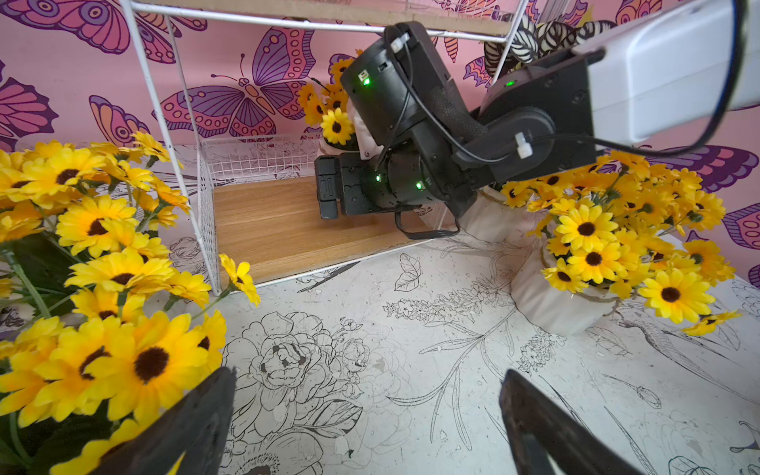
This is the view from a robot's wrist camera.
(1) Is the sunflower pot seen at (563, 312) at a distance of less than 10 centimetres from the tips of the gripper fingers? (Y/N)
Solution: N
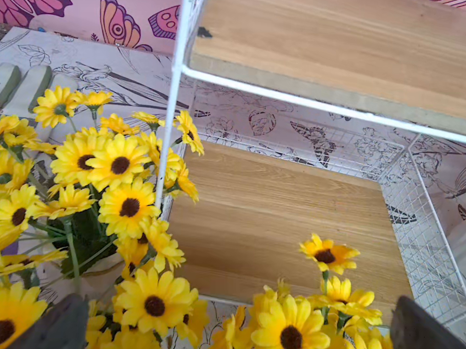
(2) Is the sunflower seen at (2, 314) at a distance of less than 20 centimetres from the tips of the gripper fingers? (Y/N)
Solution: Y
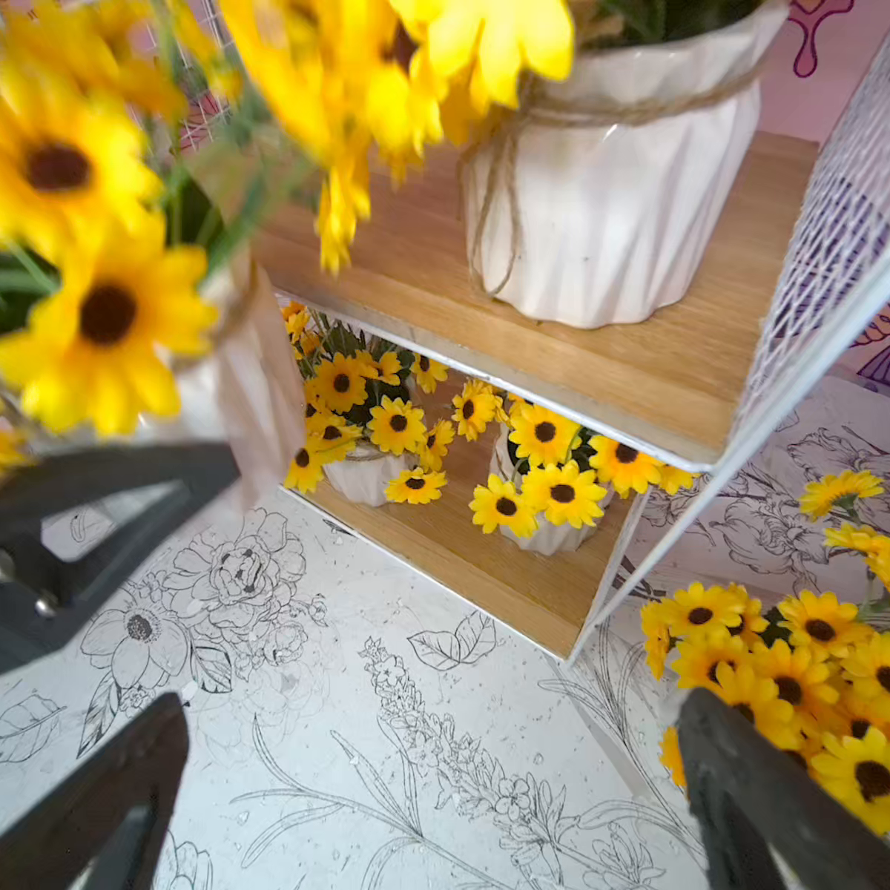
(3) Is the sunflower pot seen at (589, 236) at a distance of less than 31 centimetres from the tips of the gripper fingers? (Y/N)
Solution: Y
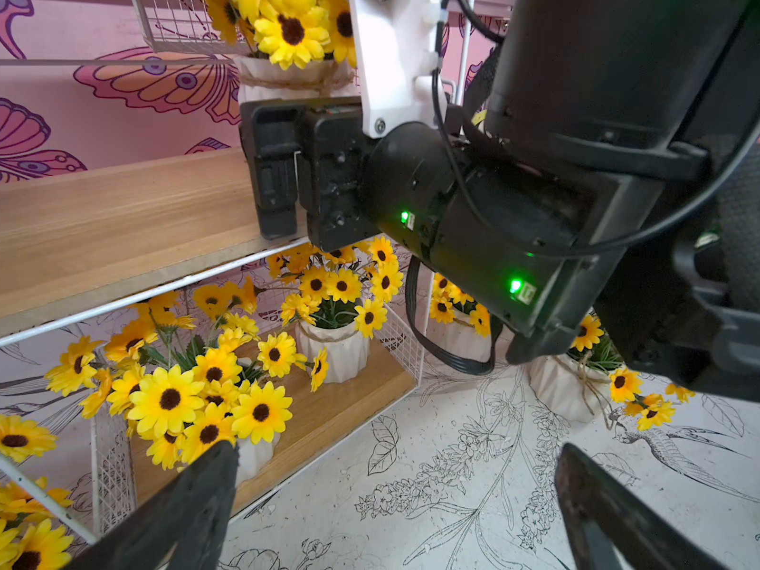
(4) Is the sunflower pot seen at (346, 345) at a distance of less than 13 centimetres from the tips of the gripper fingers? (Y/N)
Solution: N
